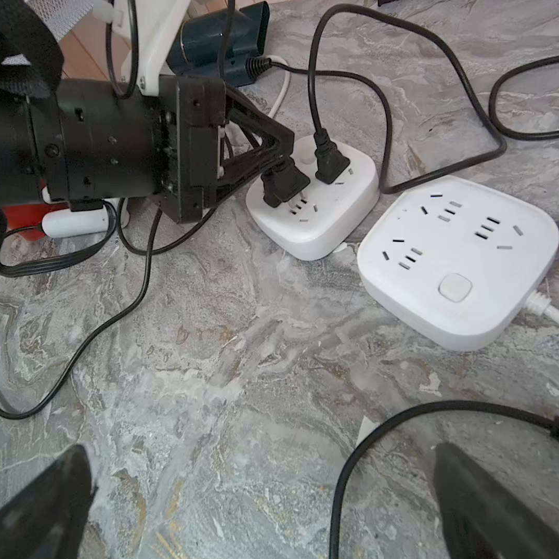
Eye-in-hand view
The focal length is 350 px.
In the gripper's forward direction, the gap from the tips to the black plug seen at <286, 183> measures 21.5 centimetres.
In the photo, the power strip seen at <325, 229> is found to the right of the gripper.
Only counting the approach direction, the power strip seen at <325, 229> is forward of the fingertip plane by 19.4 centimetres.
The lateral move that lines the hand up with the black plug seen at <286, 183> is 1.5 centimetres to the right.
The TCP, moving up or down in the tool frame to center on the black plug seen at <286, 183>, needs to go 1.8 centimetres up.
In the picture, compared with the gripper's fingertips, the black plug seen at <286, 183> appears higher.
